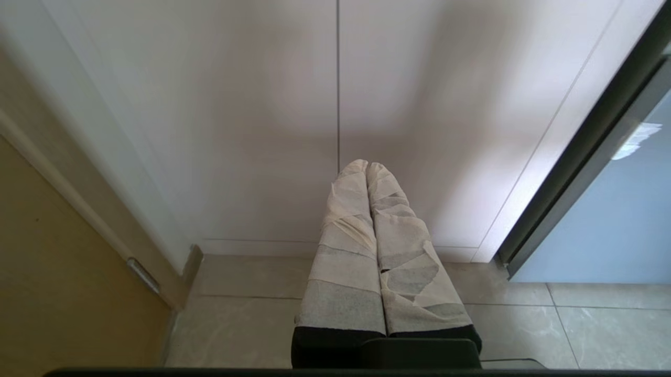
Which is the closer of the two, pixel x=635, y=264 or pixel x=534, y=57?
pixel x=534, y=57
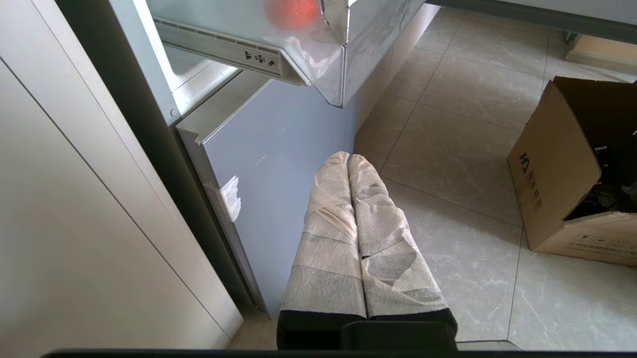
Which is the closer of the two, pixel x=151, y=318 or pixel x=195, y=126?
pixel x=195, y=126
